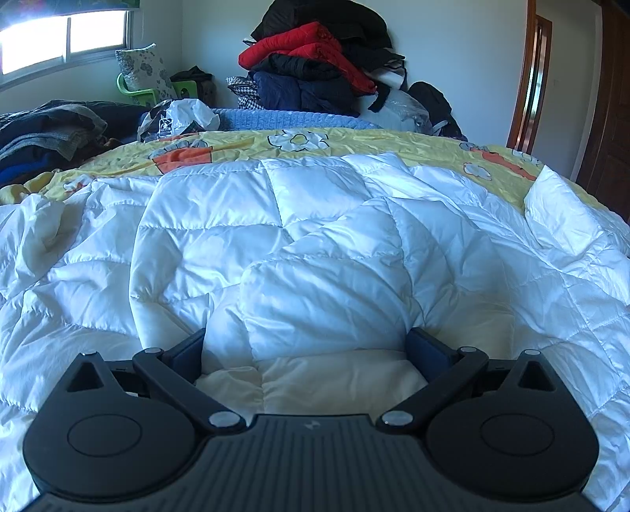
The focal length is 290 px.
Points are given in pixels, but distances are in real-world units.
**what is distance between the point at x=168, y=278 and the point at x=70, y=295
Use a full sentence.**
The distance separating the point at x=168, y=278 and the point at x=70, y=295 is roughly 2.6 inches.

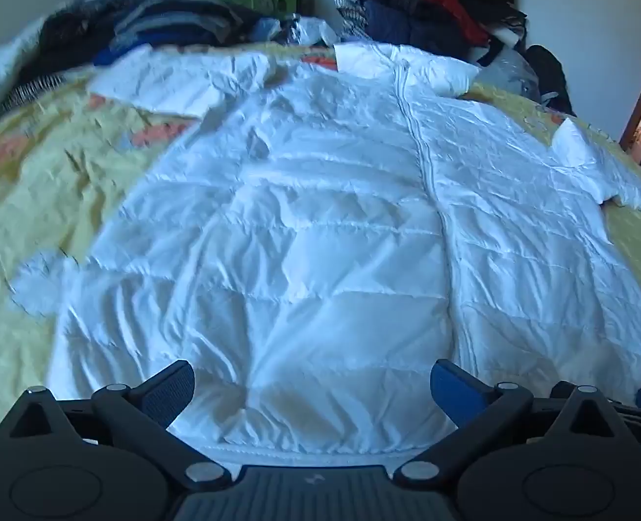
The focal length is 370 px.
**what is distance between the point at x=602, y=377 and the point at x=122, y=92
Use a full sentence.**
The distance separating the point at x=602, y=377 and the point at x=122, y=92 is roughly 23.1 inches.

